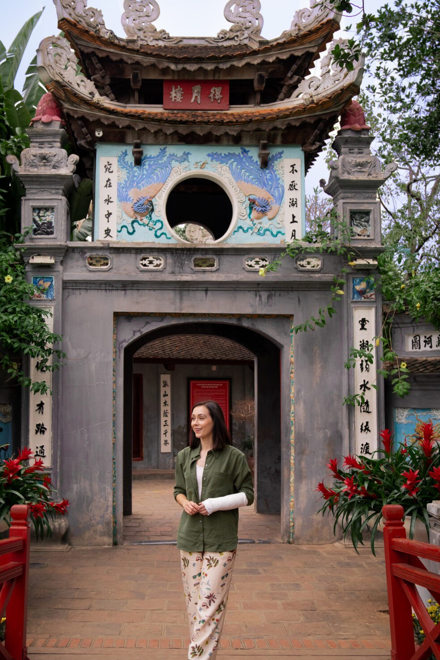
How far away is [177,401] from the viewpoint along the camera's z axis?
1763 centimetres

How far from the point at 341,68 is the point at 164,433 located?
11.6 m

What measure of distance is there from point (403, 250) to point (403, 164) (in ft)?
14.8

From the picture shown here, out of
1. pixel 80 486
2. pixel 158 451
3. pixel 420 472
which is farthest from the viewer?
pixel 158 451

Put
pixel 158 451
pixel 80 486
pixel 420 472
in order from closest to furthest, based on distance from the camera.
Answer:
1. pixel 420 472
2. pixel 80 486
3. pixel 158 451

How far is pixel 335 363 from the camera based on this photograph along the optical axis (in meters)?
7.98

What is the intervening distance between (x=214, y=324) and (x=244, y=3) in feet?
14.4

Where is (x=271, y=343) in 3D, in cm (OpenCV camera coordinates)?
(80, 21, 1022)

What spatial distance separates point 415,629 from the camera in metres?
4.38

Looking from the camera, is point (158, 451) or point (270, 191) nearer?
point (270, 191)

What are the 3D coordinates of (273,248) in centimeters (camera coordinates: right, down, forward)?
(65, -99, 801)

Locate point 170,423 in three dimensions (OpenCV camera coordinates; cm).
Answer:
(-130, 246, 1735)

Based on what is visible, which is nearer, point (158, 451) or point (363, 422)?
point (363, 422)

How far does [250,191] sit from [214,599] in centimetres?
582

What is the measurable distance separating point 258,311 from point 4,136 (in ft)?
17.3

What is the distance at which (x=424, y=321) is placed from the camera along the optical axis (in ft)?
25.6

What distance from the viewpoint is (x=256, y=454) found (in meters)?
10.2

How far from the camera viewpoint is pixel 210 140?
834 centimetres

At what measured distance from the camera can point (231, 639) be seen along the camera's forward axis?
4628 mm

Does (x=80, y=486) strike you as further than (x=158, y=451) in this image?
No

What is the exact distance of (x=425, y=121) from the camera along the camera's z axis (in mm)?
8550

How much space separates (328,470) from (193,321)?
7.91 ft

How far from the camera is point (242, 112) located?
27.4ft
